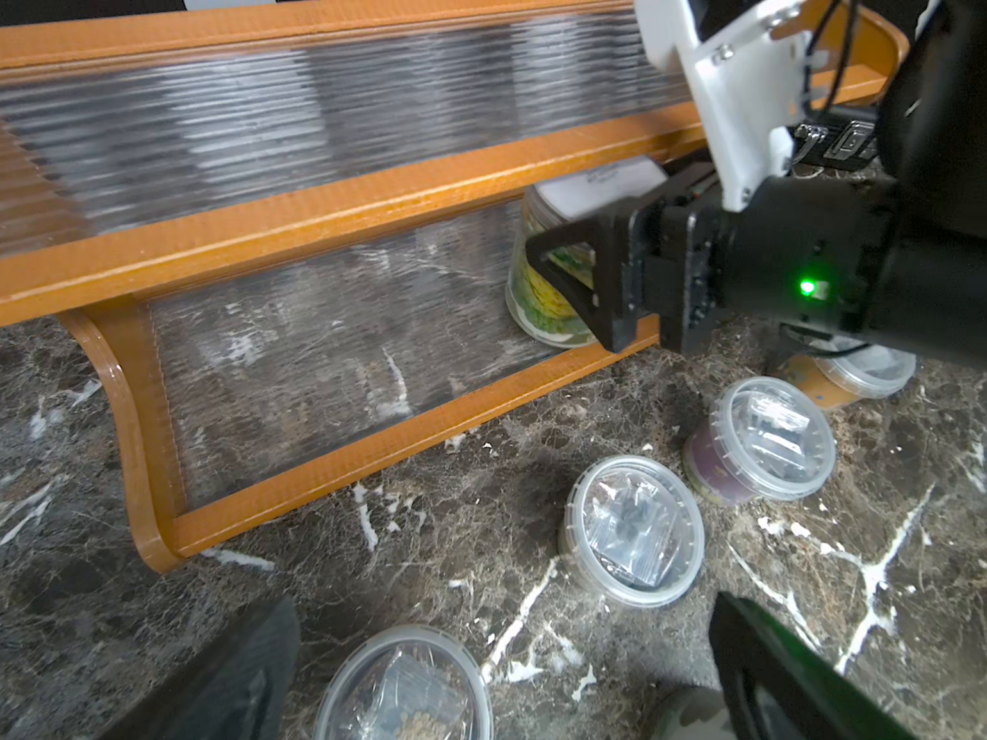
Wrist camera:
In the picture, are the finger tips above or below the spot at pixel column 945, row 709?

Above

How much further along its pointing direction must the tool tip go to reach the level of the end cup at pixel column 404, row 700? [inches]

About 1.5 in

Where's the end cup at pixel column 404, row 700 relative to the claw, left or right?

Left

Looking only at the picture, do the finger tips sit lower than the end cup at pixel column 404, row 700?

No

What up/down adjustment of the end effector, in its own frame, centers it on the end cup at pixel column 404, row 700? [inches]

Down: 4.0 in

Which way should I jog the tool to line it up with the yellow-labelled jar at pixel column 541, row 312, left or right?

Right

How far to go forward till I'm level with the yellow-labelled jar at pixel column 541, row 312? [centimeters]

About 22.8 cm

